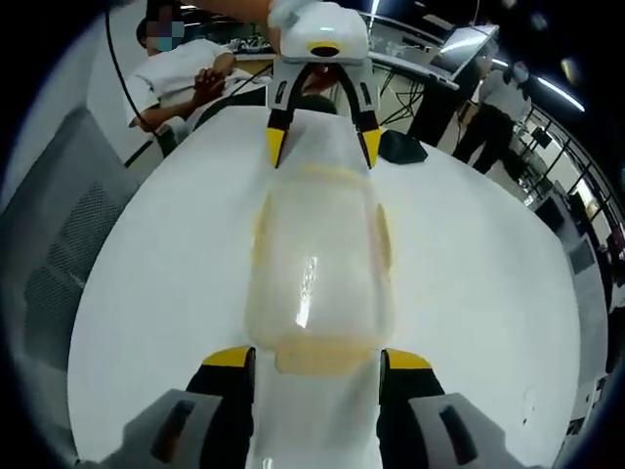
What distance is the spot at (238, 80) from the camera at? Roughly is fine. Tell me briefly. -> About 55 cm from the camera.
I want to know how far the end latch at (314, 358) is from the camera. Roughly is fine. Tell me briefly. -> The end latch at (314, 358) sits about 13 cm away.
I want to know how far the spot at (267, 298) is from the camera. Roughly is fine. Tell me briefly. -> The depth is 15 cm.
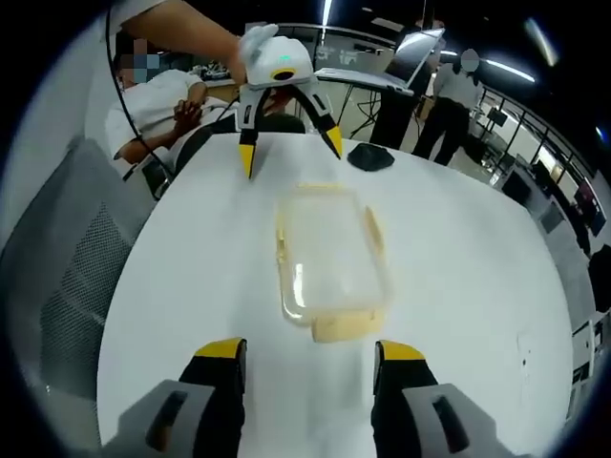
What distance is the standing person at (449, 105) from the camera at? Roughly is fine. Tell me briefly. -> About 88 cm from the camera.
I want to know how far the container at (329, 258) is from the camera. Roughly is fine. Tell me briefly. -> The container at (329, 258) sits about 21 cm away.
I want to know how far the spot at (190, 183) is from the camera. Roughly is fine. Tell me briefly. -> The depth is 27 cm.
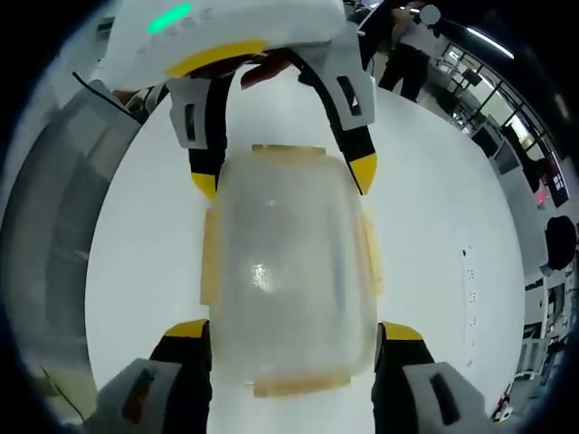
What distance is the white table at (452, 226) from the camera at? Roughly is fine. Tell me briefly. -> About 24 cm from the camera.
I want to know how far the spot at (276, 278) is from the camera. Roughly is fine. Tell me briefly. -> The spot at (276, 278) sits about 15 cm away.
I want to know how far the spot at (175, 143) is from the camera. Roughly is fine. Tell me briefly. -> The depth is 22 cm.
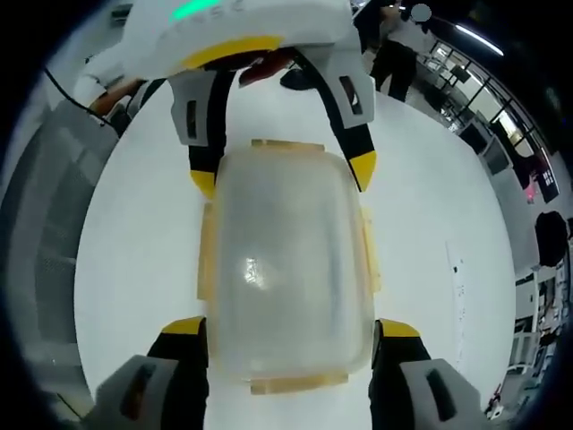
What distance is the spot at (260, 318) from the camera at? Roughly is fine. Tell me briefly. -> About 12 cm from the camera.
I want to know how far the spot at (406, 296) is from the camera. Roughly is fine. Tell me briefly. -> The spot at (406, 296) sits about 19 cm away.
I want to know how far the spot at (422, 313) is from the camera. Roughly is fine. Tell me briefly. -> The depth is 18 cm.
